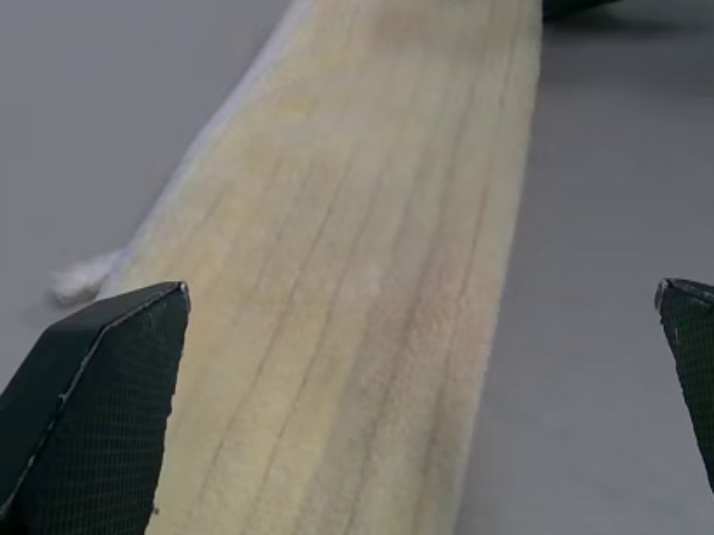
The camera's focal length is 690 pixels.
The camera sees point (x=181, y=231) at a depth of 21.4cm.
The distance of point (x=181, y=231) from point (x=181, y=515) is about 9.3cm.
The z-distance from the camera to point (x=221, y=428) is 16.4cm.
The camera is separated from point (x=198, y=127) by 26.6cm.
Relative to the camera, point (x=329, y=252) sits at a depth of 20.7cm.
Looking through the camera, point (x=313, y=506) is about 15.3cm away.
